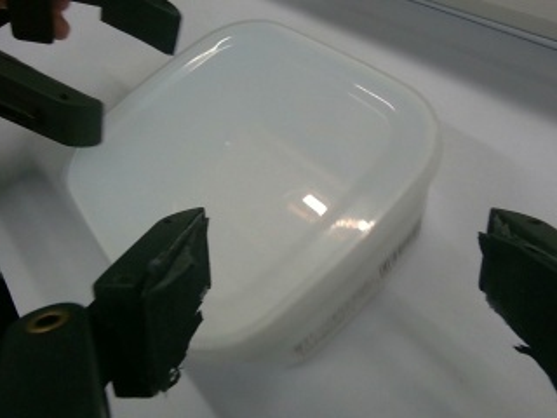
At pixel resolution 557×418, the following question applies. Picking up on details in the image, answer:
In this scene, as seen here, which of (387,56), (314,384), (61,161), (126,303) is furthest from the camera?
(61,161)

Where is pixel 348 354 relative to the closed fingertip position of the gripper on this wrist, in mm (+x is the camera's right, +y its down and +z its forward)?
(10, 53, 42)

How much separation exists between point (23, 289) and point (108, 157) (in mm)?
121

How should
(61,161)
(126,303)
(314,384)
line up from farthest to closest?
(61,161) > (314,384) > (126,303)

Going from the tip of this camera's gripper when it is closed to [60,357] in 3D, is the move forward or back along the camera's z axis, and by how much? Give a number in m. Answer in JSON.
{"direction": "back", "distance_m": 0.053}

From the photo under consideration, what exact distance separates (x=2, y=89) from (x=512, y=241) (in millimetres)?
161

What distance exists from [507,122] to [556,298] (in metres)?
0.143

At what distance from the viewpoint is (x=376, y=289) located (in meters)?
0.162

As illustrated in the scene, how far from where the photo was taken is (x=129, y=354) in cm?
6.8

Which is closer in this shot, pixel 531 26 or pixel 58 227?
pixel 531 26

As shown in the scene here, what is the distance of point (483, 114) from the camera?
7.39 inches

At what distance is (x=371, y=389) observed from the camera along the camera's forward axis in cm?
14.5

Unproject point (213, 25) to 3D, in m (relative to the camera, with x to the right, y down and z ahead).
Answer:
(-0.050, -0.143, 0.298)

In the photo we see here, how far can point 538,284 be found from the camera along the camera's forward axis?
0.239ft

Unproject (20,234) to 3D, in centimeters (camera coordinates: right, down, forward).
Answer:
(-15.8, 1.6, 24.7)

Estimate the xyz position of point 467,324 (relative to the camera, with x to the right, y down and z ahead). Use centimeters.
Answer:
(7.5, 4.6, 14.4)

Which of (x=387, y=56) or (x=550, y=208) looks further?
(x=387, y=56)

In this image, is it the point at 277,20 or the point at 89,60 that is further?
the point at 89,60

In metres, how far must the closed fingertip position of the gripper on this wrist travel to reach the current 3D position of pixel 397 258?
0.067

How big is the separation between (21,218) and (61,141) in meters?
0.142

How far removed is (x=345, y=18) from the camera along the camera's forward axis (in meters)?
0.257

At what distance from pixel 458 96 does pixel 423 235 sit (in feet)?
0.282

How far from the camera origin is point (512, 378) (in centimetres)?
13.1

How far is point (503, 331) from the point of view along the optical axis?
0.139 metres

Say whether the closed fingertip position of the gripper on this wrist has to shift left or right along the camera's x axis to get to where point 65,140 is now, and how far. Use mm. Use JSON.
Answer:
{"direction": "left", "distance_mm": 95}

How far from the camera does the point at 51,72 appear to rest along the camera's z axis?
327mm

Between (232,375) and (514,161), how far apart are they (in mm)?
162
